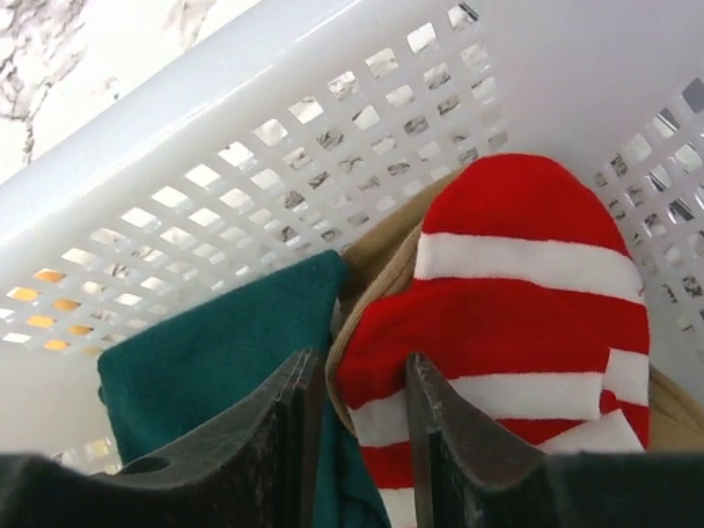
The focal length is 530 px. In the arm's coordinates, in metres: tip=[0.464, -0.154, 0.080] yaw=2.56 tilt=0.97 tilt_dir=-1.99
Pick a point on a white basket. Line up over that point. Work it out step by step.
White basket: pixel (655, 79)
Going straight down, the gripper lands at: (361, 365)
Error right in the picture ~ 0.079 m
Error up in the picture ~ 0.070 m
Picture right, in the arm's axes = (cos(yaw), sin(yaw)) = (cos(2.56), sin(2.56)) = (-0.836, 0.549)
Picture up, in the arm's axes = (-sin(yaw), cos(yaw)) = (-0.549, -0.836)
Move = error right * picture right + error up * picture up = 0.079 * (-0.836, 0.549) + 0.070 * (-0.549, -0.836) = (-0.104, -0.015) m
New position = tip + move = (0.464, -0.154) + (-0.104, -0.015) = (0.360, -0.169) m
Distance to move = sqrt((-0.104)**2 + (-0.015)**2) = 0.105 m
Lined up before moving (within 0.02 m)? 0.105 >= 0.02, so no
